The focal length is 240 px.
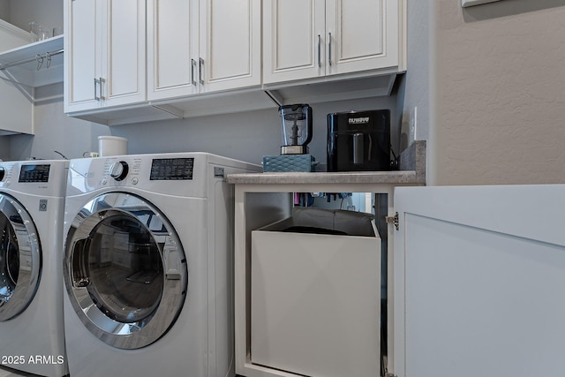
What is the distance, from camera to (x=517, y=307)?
270 mm

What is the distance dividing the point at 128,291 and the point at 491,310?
1264 mm

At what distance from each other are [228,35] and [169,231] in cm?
110

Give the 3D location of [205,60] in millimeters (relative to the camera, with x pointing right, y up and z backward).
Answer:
(-441, 730, -1382)

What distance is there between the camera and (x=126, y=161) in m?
1.00

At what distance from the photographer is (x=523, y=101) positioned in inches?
23.7

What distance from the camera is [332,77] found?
3.94ft

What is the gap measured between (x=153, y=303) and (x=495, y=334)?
1.11 meters

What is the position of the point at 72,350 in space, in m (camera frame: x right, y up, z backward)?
(-0.94, -0.72, -1.08)

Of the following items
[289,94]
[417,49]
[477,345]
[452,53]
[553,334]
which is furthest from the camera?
[289,94]

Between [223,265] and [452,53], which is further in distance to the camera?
[223,265]

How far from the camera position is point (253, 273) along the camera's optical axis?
99cm

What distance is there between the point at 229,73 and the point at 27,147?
94.0 inches

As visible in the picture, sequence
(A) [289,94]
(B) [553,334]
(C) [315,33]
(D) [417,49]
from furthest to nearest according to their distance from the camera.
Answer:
(A) [289,94]
(C) [315,33]
(D) [417,49]
(B) [553,334]

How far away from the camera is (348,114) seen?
104 cm

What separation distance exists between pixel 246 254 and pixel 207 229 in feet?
0.70

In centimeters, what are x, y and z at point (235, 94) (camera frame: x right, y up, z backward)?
(-28, 55, -143)

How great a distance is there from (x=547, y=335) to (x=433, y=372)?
0.31 meters

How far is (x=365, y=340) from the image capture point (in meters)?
0.86

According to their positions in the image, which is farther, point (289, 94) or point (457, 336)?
point (289, 94)

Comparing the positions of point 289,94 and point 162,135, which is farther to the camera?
point 162,135

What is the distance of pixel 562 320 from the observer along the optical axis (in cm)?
22

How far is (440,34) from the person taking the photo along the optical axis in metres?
0.66
